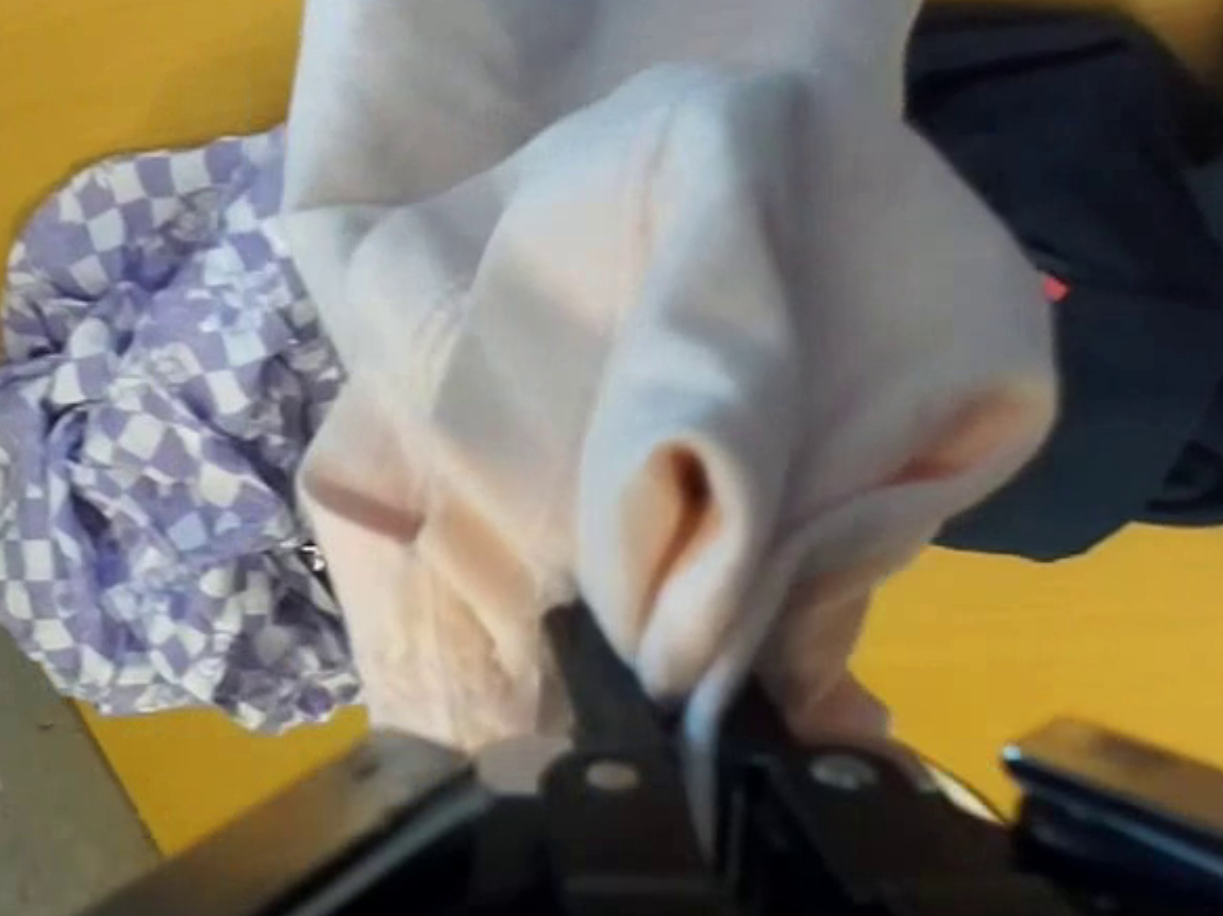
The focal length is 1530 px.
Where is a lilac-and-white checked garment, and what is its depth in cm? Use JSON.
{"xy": [147, 404], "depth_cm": 52.4}
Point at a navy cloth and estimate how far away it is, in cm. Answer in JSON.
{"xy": [1161, 185], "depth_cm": 43.1}
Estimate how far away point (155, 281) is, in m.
0.578
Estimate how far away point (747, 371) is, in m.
0.149
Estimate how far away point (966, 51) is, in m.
0.453
